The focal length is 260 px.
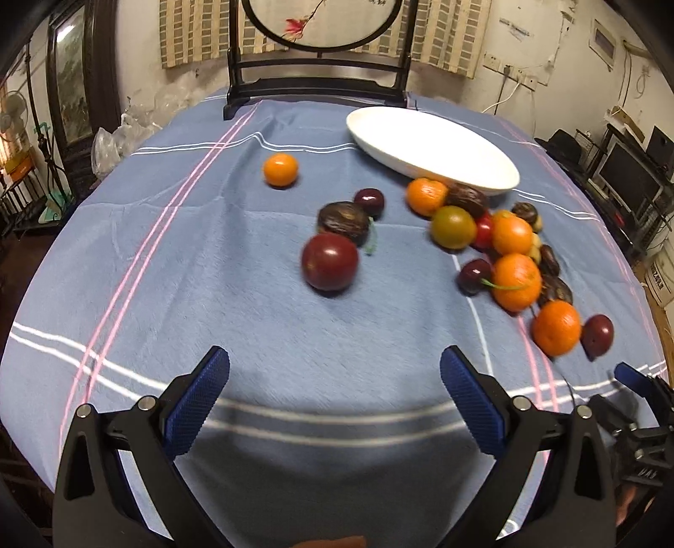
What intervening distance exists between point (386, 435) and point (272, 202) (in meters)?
0.210

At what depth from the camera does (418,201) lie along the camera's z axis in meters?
0.227

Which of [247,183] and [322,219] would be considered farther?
[247,183]

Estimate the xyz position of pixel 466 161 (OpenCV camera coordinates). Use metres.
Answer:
(0.203, -0.176, 0.330)

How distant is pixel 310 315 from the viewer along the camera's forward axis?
164 millimetres

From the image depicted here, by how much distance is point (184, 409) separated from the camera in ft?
0.215

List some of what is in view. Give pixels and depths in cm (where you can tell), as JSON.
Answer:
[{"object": "round painted screen", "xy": [316, 51]}, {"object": "blue striped tablecloth", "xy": [211, 295], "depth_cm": 16.2}, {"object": "lone small orange", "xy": [280, 170], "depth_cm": 23.4}, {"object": "dark red plum", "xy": [330, 262], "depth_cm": 15.6}, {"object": "wrinkled dark fruit", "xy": [343, 222], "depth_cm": 19.1}, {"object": "empty white oval dish", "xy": [430, 148], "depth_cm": 33.8}]

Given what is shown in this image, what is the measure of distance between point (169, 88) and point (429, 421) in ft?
4.777

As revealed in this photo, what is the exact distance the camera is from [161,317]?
15.1 cm

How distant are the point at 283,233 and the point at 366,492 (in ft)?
0.628

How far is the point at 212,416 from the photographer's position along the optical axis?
116mm

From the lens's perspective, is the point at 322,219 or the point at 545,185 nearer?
the point at 322,219

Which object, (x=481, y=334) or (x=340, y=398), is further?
(x=481, y=334)

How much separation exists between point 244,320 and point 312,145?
26.0cm

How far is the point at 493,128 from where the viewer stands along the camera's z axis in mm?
511

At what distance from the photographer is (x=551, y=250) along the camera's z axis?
7.59 inches

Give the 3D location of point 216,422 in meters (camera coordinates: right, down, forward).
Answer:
(-0.064, 0.080, 0.115)

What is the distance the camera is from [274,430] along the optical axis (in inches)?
4.62
